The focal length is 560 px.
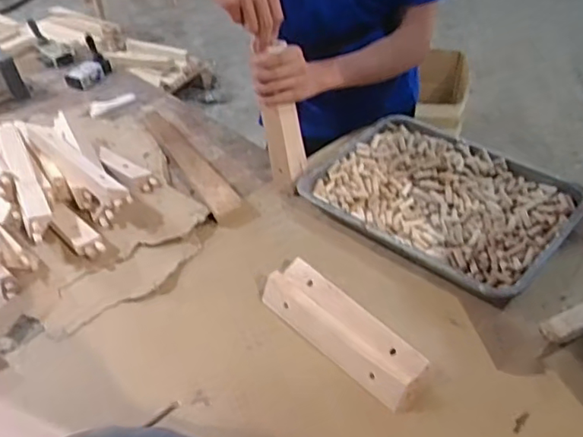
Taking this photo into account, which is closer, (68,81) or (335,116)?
(335,116)

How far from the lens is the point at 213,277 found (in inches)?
32.67

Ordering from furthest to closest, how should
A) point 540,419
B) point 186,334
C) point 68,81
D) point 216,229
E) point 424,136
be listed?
point 68,81
point 424,136
point 216,229
point 186,334
point 540,419

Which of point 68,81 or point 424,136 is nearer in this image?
point 424,136

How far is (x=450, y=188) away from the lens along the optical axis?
0.901m

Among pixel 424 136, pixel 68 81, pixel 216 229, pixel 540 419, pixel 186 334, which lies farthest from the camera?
pixel 68 81

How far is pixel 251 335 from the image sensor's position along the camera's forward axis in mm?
753

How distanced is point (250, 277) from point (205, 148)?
0.352m

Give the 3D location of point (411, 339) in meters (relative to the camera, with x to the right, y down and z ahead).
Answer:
(0.162, 0.163, 0.740)

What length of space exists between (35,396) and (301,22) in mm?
737

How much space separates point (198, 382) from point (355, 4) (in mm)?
674

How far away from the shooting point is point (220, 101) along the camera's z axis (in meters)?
2.710

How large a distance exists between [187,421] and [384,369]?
0.249 metres

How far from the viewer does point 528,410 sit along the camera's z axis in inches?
25.08

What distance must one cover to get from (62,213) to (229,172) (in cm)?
29.9

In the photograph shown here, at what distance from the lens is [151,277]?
832 millimetres

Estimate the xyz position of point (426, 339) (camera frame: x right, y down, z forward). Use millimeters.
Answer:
(180, 162, 736)

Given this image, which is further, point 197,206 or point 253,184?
point 253,184

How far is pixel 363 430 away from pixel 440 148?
0.512m

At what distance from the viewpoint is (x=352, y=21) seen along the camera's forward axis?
0.999m

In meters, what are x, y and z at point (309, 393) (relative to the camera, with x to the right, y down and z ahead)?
(0.023, 0.219, 0.689)

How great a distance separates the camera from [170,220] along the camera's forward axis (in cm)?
91.7

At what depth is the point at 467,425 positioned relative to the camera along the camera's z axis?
653 millimetres
